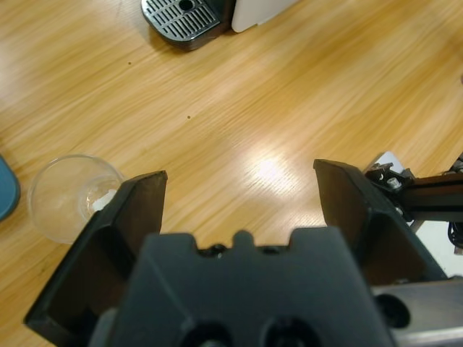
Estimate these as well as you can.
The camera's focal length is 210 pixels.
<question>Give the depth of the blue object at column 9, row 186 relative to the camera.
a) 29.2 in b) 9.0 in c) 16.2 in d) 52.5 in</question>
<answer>b) 9.0 in</answer>
